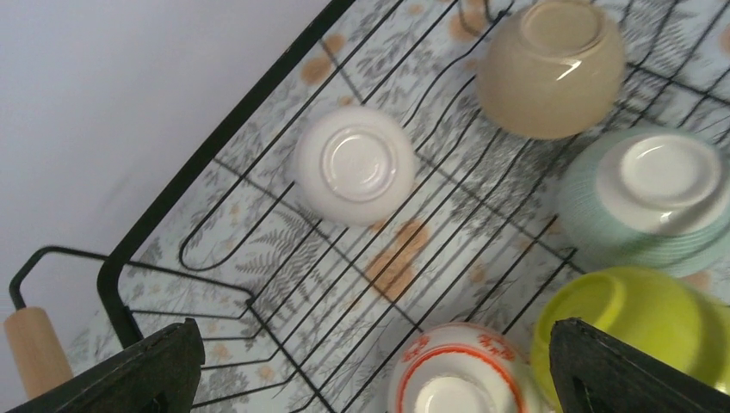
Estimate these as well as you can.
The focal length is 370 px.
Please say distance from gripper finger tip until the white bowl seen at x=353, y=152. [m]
Around 0.214 metres to the white bowl seen at x=353, y=152.
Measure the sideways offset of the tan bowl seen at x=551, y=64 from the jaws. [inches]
About 5.0 inches right, I think.
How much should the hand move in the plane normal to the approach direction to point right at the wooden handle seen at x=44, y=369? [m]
Aligning the claw with the wooden handle seen at x=44, y=369 in the end effector's frame takes 0.169 metres left and 0.086 metres down.
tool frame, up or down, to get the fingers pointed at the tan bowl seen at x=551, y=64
In the end effector's frame, the vertical direction toward the tan bowl seen at x=551, y=64 is up.
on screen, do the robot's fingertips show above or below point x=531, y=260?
In the 2D image, the robot's fingertips are below point x=531, y=260.
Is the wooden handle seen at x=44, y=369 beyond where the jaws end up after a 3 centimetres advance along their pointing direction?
yes
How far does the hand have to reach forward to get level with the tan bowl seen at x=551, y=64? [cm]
21.0 centimetres along the approach axis.
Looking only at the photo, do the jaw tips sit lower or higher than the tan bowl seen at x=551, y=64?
The jaw tips are lower in the photo.
